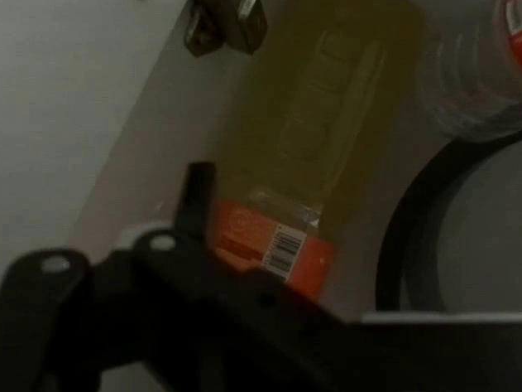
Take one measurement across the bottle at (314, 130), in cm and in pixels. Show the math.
Physical span: about 8.8 cm
Edge pixels: (238, 96), (375, 157)
Span in pixels = sqrt((375 - 238)^2 + (157 - 96)^2) = 150 px
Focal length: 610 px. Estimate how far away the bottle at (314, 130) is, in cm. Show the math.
Depth = focal length * physical span / span in pixels = 610 * 8.8 / 150 = 35.8 cm
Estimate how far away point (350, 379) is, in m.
0.074
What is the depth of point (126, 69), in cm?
23.9
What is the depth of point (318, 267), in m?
0.321
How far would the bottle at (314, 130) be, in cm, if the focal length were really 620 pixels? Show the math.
Depth = focal length * physical span / span in pixels = 620 * 8.8 / 150 = 36.4 cm
